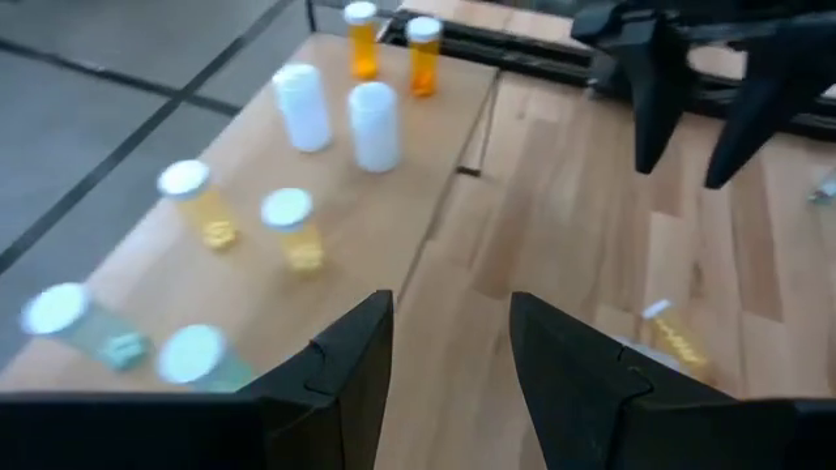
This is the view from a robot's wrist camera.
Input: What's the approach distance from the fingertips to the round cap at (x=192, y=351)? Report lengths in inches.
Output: 2.3 in
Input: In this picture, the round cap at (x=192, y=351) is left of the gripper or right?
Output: left
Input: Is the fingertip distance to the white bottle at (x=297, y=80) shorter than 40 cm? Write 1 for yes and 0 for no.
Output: 1
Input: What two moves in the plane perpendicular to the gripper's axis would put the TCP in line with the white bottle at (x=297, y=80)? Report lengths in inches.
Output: left: 3.9 in / up: 2.3 in
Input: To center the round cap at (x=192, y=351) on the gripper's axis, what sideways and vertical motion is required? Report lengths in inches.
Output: left: 4.3 in / down: 2.1 in
